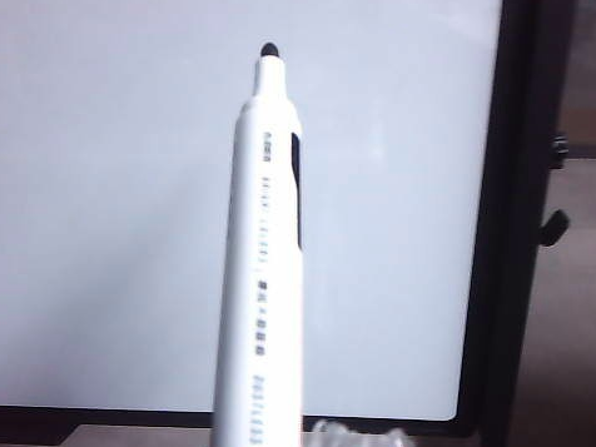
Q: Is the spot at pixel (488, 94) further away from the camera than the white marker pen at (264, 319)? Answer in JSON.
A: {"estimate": true}
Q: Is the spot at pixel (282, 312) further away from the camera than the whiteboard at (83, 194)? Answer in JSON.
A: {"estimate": false}
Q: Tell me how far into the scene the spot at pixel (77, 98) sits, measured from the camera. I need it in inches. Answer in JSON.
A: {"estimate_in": 14.5}
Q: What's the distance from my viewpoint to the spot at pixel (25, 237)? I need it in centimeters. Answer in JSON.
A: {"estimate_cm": 41.3}
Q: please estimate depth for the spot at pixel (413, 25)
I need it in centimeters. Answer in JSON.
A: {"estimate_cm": 33.3}
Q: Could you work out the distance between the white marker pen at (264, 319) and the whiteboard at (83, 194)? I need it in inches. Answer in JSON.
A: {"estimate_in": 13.1}
